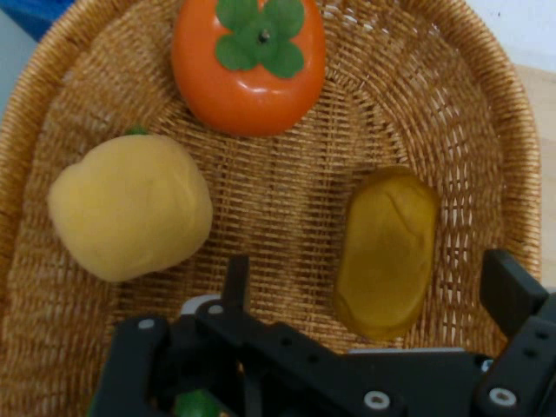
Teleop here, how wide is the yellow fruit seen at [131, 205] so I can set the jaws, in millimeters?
The yellow fruit seen at [131, 205]: about 76 mm.
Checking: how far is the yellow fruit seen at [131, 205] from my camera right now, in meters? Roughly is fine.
That's 0.25 m.
